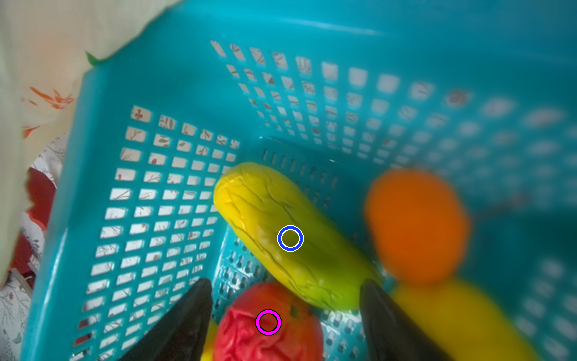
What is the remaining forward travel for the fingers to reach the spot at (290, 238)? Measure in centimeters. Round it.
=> 3cm
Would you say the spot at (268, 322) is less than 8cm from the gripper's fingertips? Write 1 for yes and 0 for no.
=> 1
